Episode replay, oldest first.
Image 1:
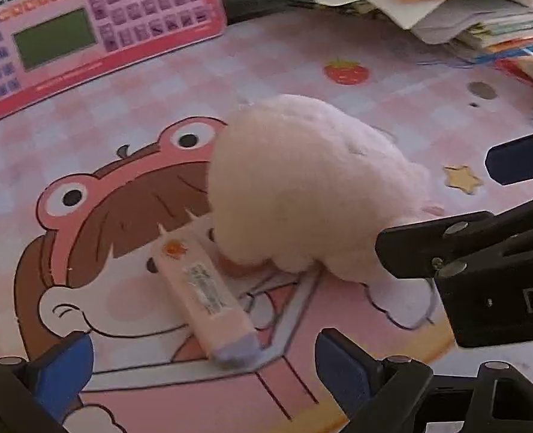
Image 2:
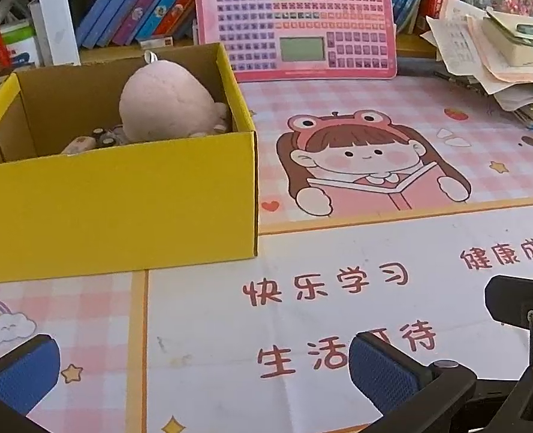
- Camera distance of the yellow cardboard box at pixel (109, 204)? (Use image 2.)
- Close to 31.1 cm.
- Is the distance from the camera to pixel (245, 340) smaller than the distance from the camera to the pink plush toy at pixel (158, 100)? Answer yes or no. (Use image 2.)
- yes
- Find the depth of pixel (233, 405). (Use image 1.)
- It's roughly 18.0 cm from the lens.
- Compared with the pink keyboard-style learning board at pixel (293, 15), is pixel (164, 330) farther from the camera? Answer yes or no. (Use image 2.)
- no
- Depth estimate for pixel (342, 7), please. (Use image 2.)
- The camera is 65.7 cm from pixel (342, 7).
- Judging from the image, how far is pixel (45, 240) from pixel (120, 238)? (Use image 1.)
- It's about 4.9 cm.
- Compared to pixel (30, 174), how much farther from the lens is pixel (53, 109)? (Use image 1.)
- It's 5.6 cm deeper.
